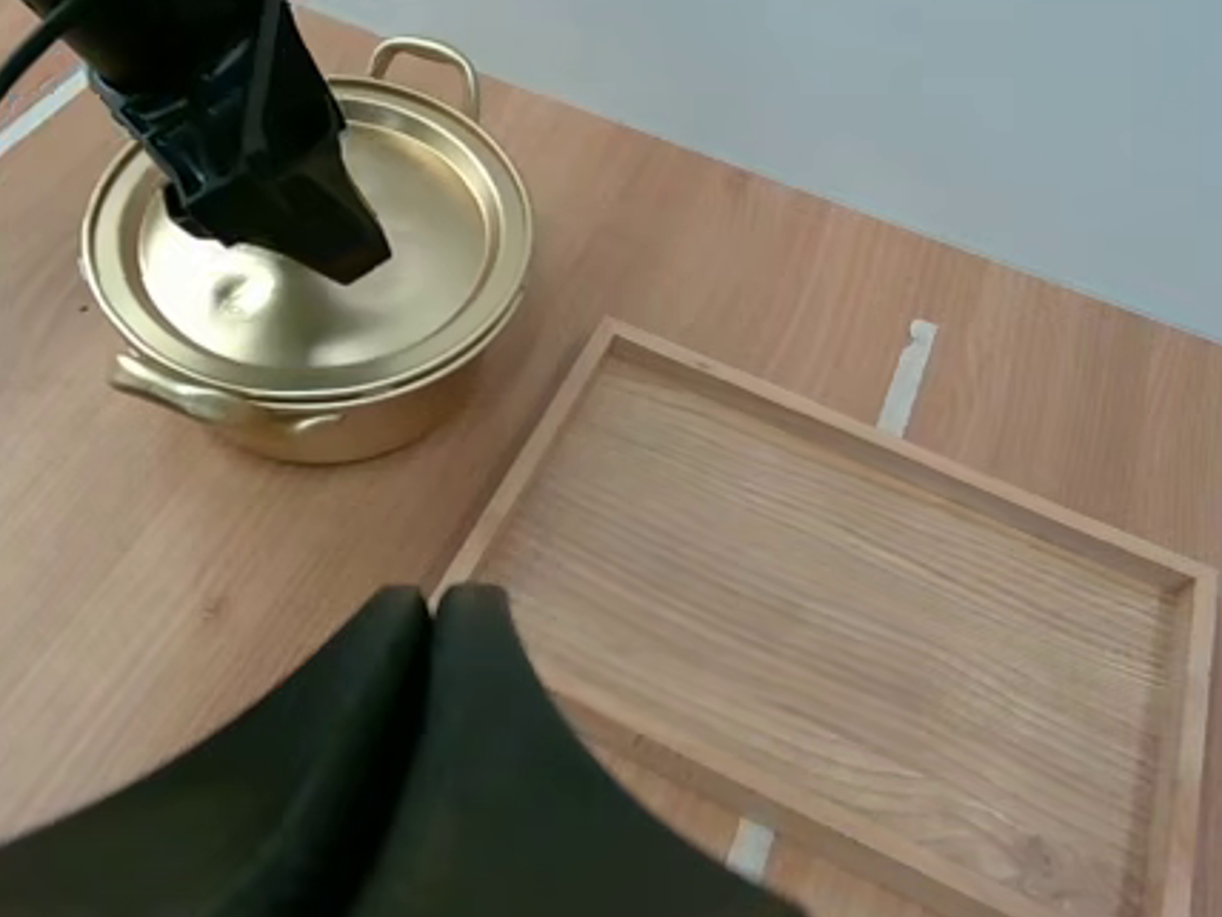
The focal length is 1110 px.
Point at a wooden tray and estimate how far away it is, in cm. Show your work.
Position in the image: (920, 667)
Opposite edges: (516, 464), (1196, 800)
Size in the image = sqrt((1196 - 516)^2 + (800 - 464)^2) = 758 px
True size ≈ 25.8 cm
Depth = focal length * true size / size in the image = 1110 * 25.8 / 758 = 37.8 cm
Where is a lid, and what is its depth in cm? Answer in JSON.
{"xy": [244, 321], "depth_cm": 39.8}
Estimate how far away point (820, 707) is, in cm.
39.0
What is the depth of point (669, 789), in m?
0.372
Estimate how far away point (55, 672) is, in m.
0.383
